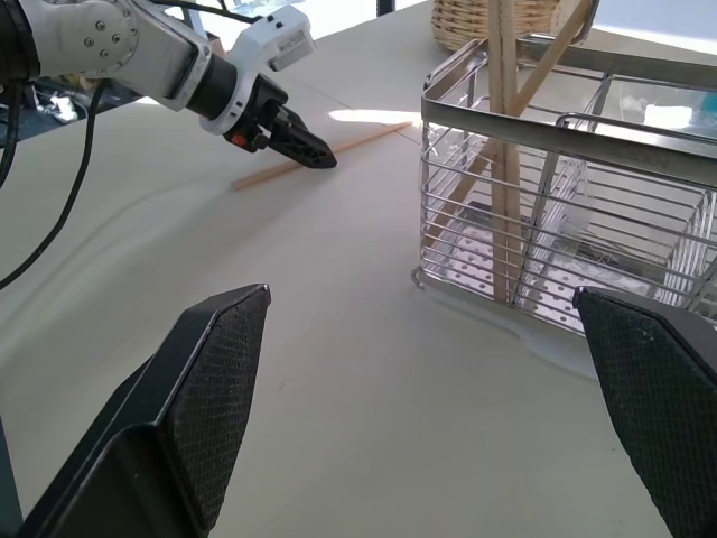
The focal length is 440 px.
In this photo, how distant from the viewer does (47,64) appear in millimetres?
253

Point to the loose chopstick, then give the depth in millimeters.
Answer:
(359,140), 465 millimeters

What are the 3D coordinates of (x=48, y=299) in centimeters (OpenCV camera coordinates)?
(-23.1, 2.3, 32.8)

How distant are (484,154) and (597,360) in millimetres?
170

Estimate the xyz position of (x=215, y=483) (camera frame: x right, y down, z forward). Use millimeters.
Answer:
(-22, 34, 69)

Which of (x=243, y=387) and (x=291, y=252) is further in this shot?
(x=291, y=252)

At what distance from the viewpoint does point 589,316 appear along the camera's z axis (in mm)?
96

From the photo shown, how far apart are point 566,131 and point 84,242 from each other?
0.372 metres

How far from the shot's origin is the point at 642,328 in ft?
0.252

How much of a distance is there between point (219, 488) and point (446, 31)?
0.611 m

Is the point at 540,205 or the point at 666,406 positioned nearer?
the point at 666,406

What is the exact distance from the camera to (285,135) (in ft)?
1.268

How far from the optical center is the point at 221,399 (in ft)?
0.236

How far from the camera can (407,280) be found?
321mm

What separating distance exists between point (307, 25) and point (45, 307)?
0.292 metres

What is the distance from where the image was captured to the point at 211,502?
6.8 centimetres

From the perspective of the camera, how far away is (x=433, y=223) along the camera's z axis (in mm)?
271
